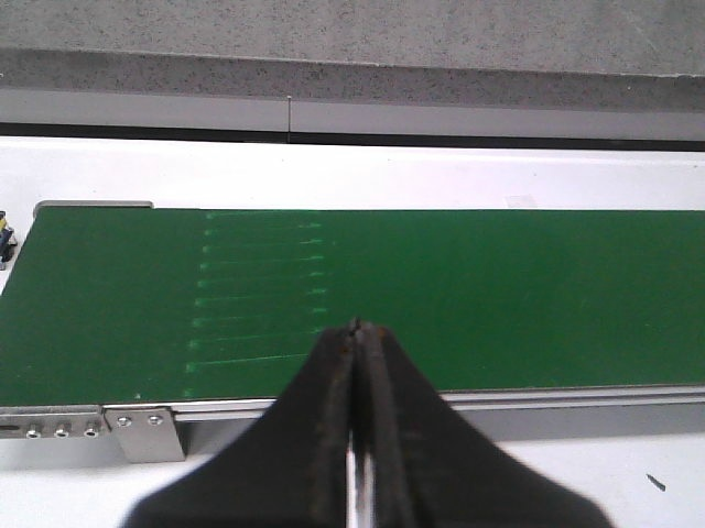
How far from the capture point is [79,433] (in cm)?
28.8

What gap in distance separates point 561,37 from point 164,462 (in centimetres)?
52.6

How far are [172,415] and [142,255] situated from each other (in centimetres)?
11.2

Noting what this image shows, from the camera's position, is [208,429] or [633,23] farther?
[633,23]

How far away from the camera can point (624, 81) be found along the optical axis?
0.524m

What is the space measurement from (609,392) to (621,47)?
38.9cm

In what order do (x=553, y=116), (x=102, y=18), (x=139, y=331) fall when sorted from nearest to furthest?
(x=139, y=331) → (x=102, y=18) → (x=553, y=116)

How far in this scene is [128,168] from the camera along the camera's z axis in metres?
0.511

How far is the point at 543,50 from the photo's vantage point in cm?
53.6

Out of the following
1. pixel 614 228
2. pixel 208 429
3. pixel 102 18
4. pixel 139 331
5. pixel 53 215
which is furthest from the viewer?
pixel 102 18

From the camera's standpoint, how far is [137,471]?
328 millimetres

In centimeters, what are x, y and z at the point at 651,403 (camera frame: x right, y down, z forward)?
(18.1, 9.9, 33.0)

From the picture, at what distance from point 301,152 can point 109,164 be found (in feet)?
0.595

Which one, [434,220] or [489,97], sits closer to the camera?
[434,220]

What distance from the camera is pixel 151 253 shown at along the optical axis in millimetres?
358

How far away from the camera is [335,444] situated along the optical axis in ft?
0.241

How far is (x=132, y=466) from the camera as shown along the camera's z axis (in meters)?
0.330

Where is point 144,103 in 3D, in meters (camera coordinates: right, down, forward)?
(-0.199, -0.129, 0.518)

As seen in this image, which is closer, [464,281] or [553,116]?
[464,281]

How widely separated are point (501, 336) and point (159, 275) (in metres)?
0.219

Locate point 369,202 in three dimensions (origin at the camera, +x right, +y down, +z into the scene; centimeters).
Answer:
(1.5, -3.5, 50.6)

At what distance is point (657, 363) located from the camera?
0.330m

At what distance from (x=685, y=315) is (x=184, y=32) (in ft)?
1.527
